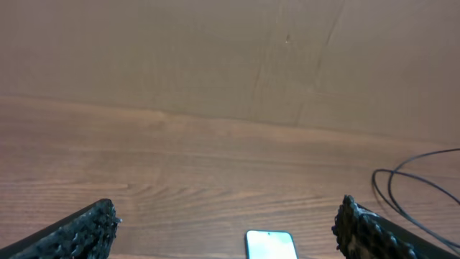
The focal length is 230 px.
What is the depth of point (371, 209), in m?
0.460
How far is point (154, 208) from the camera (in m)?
0.378
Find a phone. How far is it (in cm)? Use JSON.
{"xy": [269, 244], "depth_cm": 35.4}
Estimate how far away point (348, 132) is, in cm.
70.2
